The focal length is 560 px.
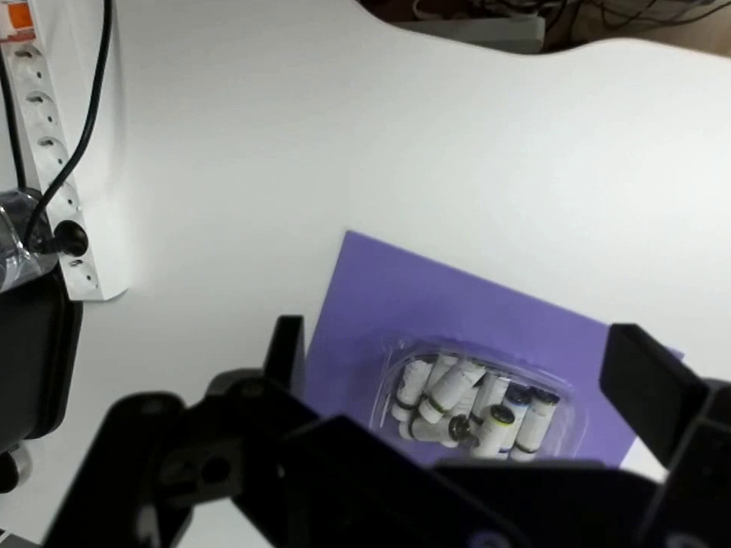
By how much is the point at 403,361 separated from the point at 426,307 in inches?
2.55

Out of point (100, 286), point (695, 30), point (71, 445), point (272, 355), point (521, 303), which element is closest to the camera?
point (272, 355)

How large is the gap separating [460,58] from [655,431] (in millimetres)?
399

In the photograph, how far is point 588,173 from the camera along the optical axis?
1.558 ft

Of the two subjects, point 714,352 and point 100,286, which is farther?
point 100,286

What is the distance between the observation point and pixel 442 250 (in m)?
0.523

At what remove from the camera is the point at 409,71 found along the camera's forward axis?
0.480 metres

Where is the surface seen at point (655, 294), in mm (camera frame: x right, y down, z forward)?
(253, 18, 494)

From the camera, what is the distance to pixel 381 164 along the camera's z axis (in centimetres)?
50.9

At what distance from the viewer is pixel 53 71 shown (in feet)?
1.729

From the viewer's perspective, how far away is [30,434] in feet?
2.165

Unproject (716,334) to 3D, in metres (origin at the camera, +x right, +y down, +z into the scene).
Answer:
(0.305, 0.053, 0.494)

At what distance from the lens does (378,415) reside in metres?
0.597

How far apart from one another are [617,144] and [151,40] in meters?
0.424

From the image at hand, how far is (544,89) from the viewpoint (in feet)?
1.519

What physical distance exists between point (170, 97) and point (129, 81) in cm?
4.4

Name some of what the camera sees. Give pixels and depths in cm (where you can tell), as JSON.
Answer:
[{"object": "flat purple rectangular mat", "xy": [387, 285], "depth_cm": 54.7}, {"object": "long white power strip", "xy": [46, 122], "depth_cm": 54.6}, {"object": "shallow clear plastic tub", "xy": [566, 422]}, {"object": "black cord", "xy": [90, 112]}]

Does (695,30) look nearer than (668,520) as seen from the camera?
No
